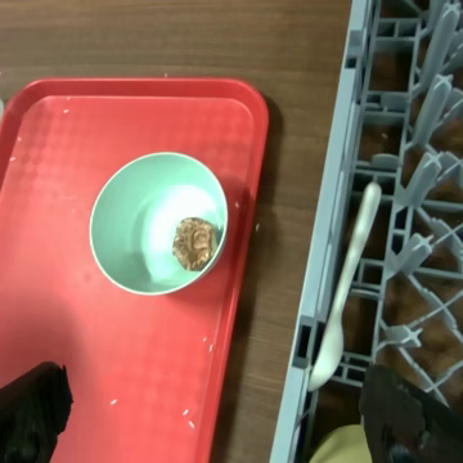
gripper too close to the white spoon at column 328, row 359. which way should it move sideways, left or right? left
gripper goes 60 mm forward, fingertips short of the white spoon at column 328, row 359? Yes
